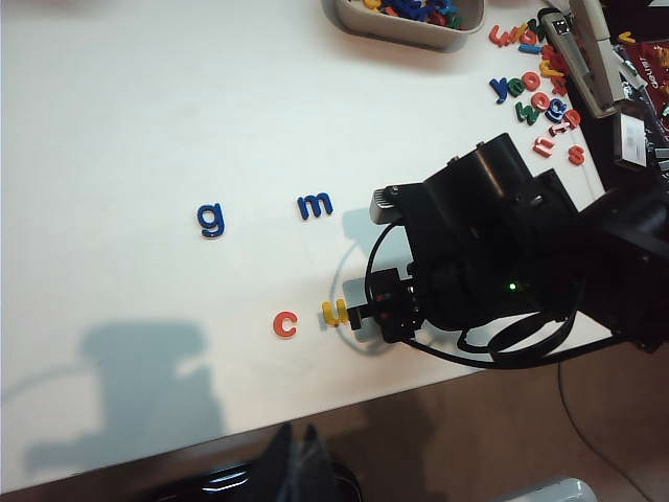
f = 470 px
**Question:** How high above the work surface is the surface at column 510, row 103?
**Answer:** 0.0 cm

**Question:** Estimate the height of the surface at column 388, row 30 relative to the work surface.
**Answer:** 2.1 cm

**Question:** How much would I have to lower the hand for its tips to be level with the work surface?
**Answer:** 34.9 cm

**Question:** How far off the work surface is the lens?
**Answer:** 44.9 cm

